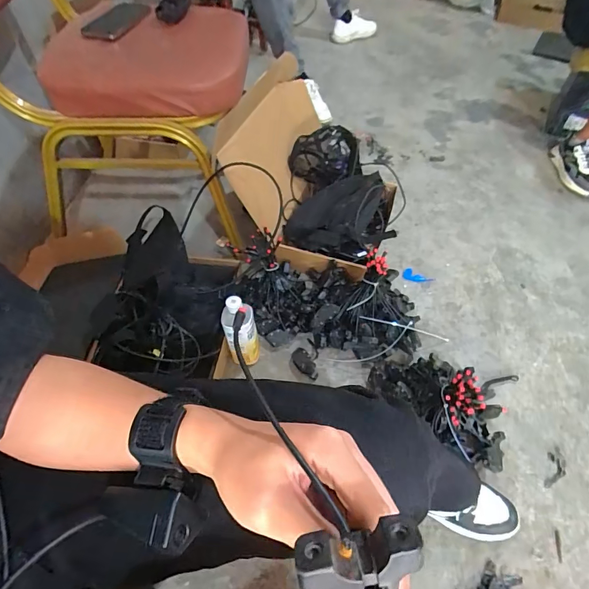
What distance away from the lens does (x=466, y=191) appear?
128.0 cm

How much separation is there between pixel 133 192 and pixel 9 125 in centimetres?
37.0

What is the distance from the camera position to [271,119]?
3.244 feet

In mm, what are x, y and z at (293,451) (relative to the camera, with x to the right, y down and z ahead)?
(0, 85, 204)

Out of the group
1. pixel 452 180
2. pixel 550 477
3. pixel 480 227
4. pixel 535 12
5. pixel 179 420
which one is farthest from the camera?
pixel 535 12

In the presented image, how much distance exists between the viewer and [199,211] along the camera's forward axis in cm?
118.7

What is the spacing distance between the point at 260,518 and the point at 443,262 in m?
1.015

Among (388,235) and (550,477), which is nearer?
(550,477)

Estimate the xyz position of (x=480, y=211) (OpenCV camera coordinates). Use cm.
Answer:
(58.8, -26.3, 118.5)

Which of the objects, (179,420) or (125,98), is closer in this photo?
(179,420)

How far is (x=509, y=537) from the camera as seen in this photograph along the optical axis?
64.2 centimetres

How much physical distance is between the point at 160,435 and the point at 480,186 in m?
1.346

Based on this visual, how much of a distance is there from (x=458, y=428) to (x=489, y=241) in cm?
62.1

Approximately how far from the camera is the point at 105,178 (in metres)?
1.219

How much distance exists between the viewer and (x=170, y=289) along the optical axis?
0.724 meters

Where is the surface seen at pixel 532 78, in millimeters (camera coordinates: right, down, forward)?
(1061, -959, 1680)

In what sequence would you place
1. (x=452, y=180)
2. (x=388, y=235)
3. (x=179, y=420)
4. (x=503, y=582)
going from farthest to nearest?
(x=452, y=180)
(x=388, y=235)
(x=503, y=582)
(x=179, y=420)

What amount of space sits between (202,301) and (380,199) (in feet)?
1.924

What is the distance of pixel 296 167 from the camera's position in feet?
3.768

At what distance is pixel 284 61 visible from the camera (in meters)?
1.019

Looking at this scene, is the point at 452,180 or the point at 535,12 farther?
the point at 535,12

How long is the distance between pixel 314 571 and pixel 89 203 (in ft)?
4.237

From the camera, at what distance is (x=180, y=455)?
24.9cm
